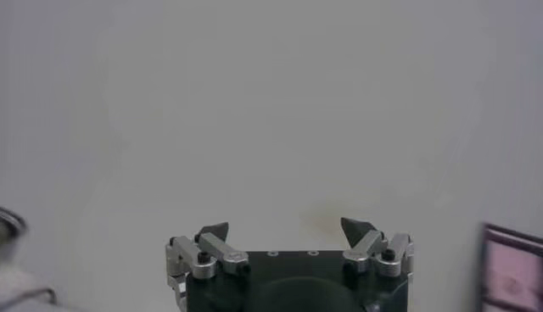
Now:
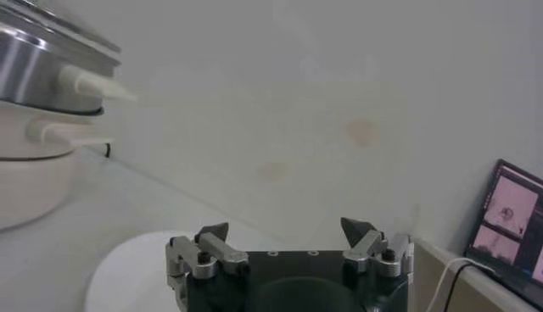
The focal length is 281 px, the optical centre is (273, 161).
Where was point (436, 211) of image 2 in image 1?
[432, 294]
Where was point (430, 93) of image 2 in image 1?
[392, 167]
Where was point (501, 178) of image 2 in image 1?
[495, 245]
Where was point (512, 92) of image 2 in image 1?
[475, 151]
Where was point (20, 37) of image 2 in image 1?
out of view
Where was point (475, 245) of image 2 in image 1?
out of view
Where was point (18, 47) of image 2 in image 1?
out of view
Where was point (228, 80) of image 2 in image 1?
[179, 191]
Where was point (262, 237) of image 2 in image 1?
out of view
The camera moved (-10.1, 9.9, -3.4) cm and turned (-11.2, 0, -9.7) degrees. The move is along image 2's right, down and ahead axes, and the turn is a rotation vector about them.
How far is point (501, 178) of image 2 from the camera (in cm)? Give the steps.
Same point in image 1: (495, 245)
Lens distortion: small
With the camera's turn undone = (495, 245) rotated by (11.2, 0, 9.7) degrees = (472, 222)
Shift in y = 222 - 178 = 44 px
Pixels from centre = 222 - 161 = 61 px
Depth = (focal length · move down - pixels from centre · move ahead) / shift = (281 · 9.9 - 61 · (-3.4)) / 44 = (2781.9 - (-207.4)) / 44 = 2989.3 / 44 = 67.9 cm
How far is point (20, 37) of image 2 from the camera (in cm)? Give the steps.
Same point in image 1: out of view, so can't triangulate
Depth ≈ 23.3 cm
